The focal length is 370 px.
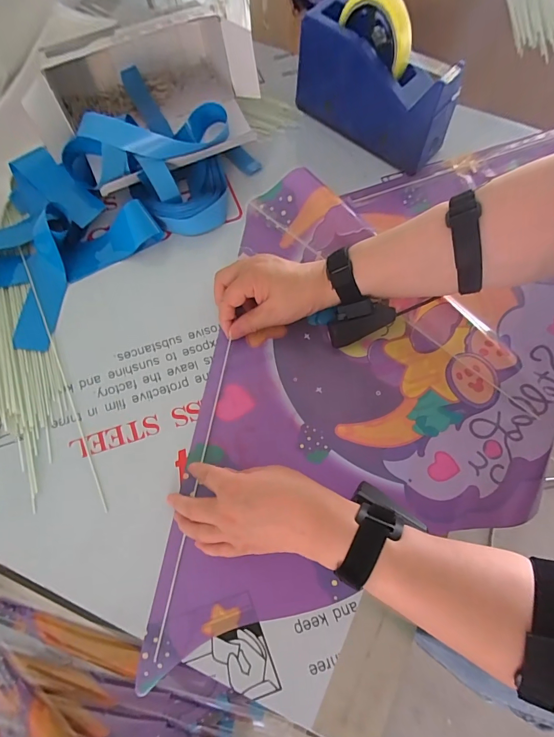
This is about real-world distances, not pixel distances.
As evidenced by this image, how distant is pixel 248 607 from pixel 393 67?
619 millimetres

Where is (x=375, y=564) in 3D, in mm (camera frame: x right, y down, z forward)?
(73, 147, 247)

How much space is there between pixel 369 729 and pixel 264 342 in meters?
0.39

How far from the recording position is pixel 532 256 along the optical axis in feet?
1.11

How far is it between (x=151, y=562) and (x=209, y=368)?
0.21 metres

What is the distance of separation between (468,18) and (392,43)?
0.22 metres

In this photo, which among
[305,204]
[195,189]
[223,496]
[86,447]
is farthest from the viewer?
[195,189]

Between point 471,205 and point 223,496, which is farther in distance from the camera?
point 471,205

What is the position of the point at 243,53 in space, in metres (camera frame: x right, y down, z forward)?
(-0.038, -0.350, 0.514)

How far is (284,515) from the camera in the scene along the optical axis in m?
0.28

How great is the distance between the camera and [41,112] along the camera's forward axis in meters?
0.48

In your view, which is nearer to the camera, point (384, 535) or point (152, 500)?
point (384, 535)

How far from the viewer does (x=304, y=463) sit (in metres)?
0.38

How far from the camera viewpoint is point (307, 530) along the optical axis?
270 millimetres

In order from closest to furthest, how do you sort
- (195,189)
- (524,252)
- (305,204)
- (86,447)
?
(524,252), (86,447), (305,204), (195,189)

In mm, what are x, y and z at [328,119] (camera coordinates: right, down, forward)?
(71, -317, 573)

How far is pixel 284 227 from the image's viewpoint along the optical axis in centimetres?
50.2

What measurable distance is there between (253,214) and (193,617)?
1.537 feet

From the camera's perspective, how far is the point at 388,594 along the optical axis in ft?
0.80

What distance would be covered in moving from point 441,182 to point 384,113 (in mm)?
108

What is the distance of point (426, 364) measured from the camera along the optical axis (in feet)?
1.39

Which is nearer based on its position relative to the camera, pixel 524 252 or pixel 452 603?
pixel 452 603

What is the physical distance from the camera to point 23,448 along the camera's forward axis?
0.39 m
